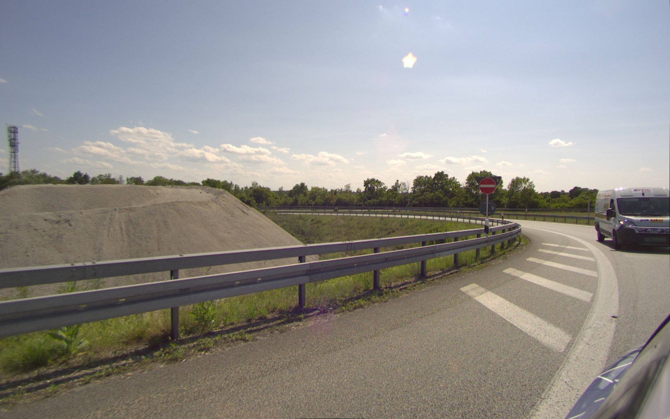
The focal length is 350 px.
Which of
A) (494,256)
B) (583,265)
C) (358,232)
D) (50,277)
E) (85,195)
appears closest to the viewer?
(583,265)

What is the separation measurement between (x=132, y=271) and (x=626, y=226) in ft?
103

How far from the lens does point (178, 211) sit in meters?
34.8

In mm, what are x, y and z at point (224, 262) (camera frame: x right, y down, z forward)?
(-9715, 5026, 31791)

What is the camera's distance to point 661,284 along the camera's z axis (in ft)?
22.9

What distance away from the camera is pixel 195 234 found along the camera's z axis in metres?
33.1

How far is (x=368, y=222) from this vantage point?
64377 mm

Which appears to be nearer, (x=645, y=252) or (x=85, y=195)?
(x=645, y=252)

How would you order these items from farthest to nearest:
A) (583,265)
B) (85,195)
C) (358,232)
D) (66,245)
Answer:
(358,232) → (85,195) → (66,245) → (583,265)

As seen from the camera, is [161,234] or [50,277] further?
[161,234]

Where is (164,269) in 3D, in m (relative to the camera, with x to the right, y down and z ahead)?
(-13.75, 5.06, 28.70)

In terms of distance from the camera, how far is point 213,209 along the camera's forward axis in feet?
127

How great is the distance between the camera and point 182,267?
96.4 ft

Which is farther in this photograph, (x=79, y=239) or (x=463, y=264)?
(x=79, y=239)

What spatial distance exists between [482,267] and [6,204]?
43815mm

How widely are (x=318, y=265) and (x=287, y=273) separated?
4342 mm

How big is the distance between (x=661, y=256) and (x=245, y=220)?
119ft

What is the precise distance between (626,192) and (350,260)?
24625 millimetres

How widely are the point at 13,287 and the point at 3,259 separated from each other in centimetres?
319

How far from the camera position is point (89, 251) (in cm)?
2843

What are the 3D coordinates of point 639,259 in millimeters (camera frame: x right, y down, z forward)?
(9278, 1564, 10386)

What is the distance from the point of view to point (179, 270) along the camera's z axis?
2907 cm

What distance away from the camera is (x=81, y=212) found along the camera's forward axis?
3121 centimetres
